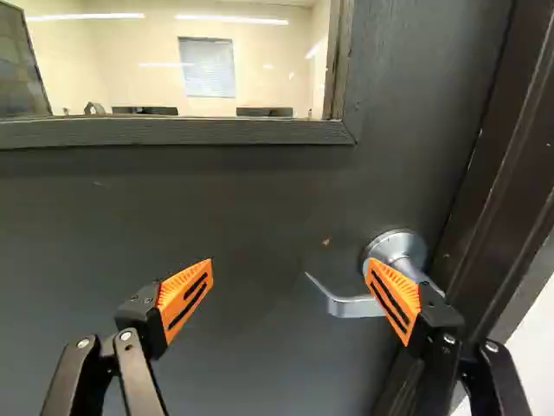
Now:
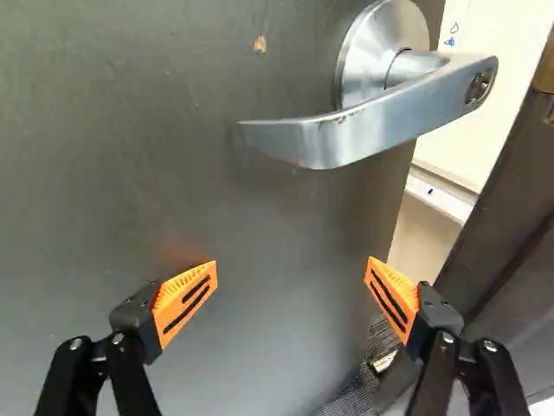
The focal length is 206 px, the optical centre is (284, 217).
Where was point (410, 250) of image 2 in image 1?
hidden
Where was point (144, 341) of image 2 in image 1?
on the gripper
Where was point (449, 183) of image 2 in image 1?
hidden
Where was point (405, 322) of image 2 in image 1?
on the gripper
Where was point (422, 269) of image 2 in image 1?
hidden
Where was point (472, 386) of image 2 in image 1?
on the gripper
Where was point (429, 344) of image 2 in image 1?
on the gripper
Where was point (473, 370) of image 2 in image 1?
on the gripper
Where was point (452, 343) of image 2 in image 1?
on the gripper
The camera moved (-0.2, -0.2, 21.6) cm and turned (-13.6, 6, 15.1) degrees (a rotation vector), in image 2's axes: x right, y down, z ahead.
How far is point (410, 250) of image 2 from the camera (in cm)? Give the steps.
Match in image 1: hidden, so can't triangulate
Depth ≈ 89.9 cm
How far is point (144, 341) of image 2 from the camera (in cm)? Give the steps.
Match in image 1: it moves with the camera, so can't triangulate
Depth ≈ 10.5 cm
